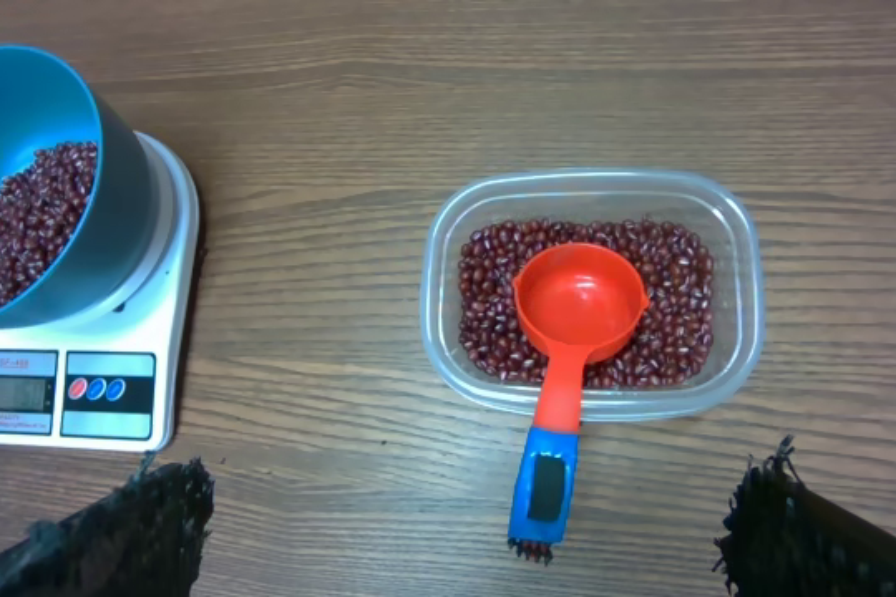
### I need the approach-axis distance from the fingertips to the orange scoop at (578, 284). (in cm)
approx. 20.1 cm

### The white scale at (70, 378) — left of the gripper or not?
yes

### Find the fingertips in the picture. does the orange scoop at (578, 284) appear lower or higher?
higher

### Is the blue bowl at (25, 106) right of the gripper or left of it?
left

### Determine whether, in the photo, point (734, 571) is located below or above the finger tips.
below

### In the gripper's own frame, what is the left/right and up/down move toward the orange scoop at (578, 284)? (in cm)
5.4 cm right, 4.6 cm down

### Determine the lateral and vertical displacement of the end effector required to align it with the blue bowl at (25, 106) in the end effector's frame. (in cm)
29.5 cm left, 3.9 cm up

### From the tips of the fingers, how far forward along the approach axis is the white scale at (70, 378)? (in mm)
approx. 225 mm

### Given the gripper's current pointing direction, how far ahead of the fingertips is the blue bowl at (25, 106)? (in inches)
approx. 11.5 in

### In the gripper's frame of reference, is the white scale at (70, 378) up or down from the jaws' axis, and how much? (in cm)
12.6 cm down

